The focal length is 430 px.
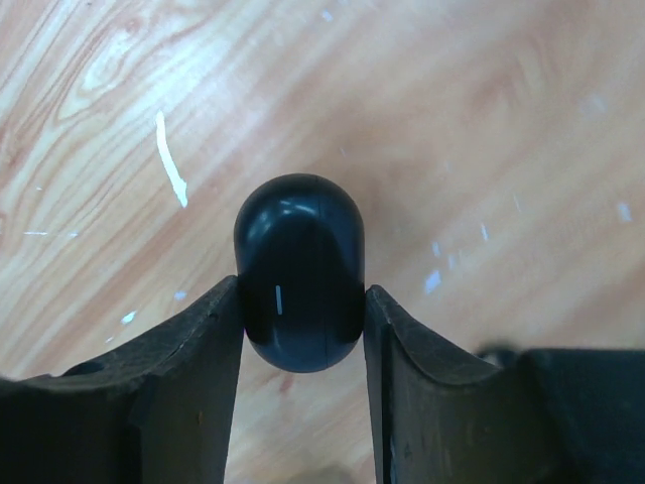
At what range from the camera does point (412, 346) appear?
0.291 feet

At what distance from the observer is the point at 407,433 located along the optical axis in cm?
7.9

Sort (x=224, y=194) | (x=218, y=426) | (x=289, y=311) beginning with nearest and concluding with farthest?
(x=218, y=426) < (x=289, y=311) < (x=224, y=194)

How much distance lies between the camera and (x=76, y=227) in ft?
0.550

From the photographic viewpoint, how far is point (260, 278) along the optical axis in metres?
0.128

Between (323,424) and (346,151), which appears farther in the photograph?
(323,424)

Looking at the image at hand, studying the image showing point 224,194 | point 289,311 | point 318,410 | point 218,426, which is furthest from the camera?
point 318,410

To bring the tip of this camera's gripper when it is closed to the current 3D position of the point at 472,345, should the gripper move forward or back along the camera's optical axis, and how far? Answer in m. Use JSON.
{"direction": "forward", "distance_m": 0.024}

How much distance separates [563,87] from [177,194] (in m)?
0.136

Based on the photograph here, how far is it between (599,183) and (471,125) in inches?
1.92

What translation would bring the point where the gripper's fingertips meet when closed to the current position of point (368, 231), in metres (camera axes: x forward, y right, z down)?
(0.010, 0.023, -0.021)

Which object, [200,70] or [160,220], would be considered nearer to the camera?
[200,70]

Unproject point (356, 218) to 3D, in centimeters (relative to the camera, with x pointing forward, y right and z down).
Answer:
(13.0, 1.0, -0.7)

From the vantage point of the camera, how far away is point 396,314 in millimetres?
112

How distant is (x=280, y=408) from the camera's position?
0.193 meters

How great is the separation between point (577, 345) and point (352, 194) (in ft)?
0.355

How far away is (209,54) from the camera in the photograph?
0.461 ft

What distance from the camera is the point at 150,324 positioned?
182 millimetres

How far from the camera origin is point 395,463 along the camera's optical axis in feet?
0.300

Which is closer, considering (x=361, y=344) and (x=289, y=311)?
(x=289, y=311)

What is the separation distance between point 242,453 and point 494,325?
130 mm

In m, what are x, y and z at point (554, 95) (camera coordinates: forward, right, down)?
(0.137, 0.074, -0.047)

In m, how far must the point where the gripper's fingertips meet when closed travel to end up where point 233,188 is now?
0.046

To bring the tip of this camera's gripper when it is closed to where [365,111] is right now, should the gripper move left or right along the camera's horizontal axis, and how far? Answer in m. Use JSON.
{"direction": "right", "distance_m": 0.021}

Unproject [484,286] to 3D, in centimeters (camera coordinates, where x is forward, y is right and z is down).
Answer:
(16.4, 6.1, 1.7)

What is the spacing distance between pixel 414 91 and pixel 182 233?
0.322ft
